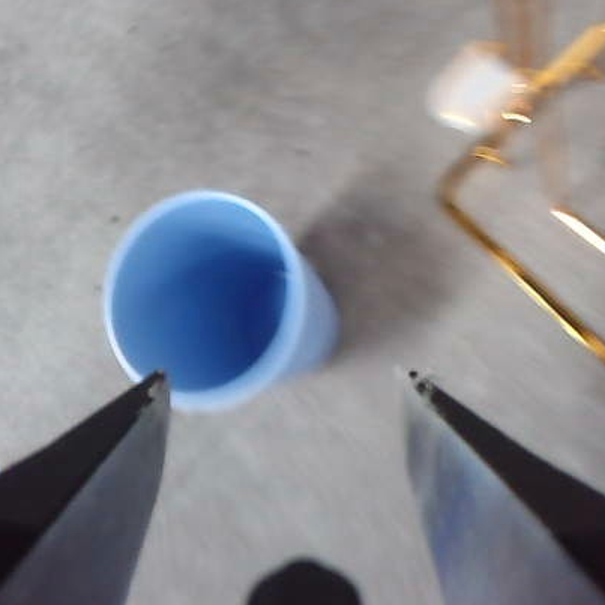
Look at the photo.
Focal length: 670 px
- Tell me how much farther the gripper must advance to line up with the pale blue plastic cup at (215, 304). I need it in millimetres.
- approximately 203 mm
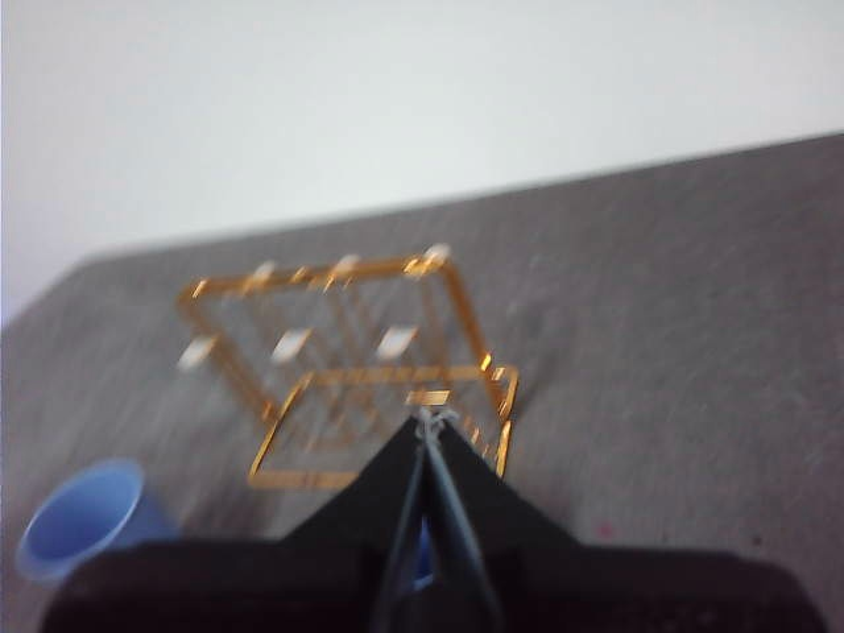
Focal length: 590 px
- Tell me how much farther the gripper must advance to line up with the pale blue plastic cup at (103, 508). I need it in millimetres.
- approximately 250 mm
